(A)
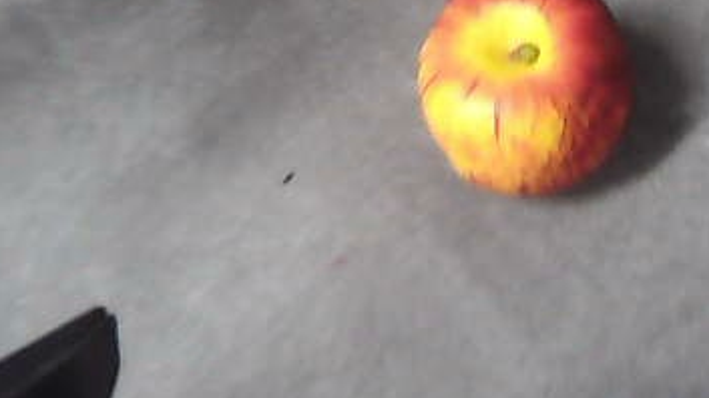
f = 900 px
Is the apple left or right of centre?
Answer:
right
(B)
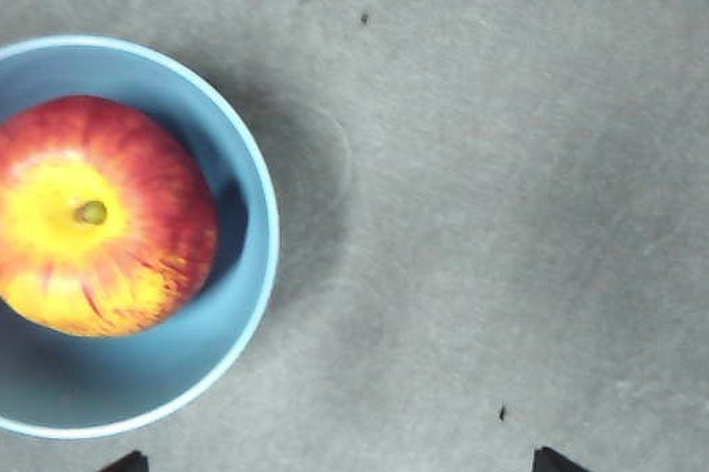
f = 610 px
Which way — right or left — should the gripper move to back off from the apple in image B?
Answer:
right
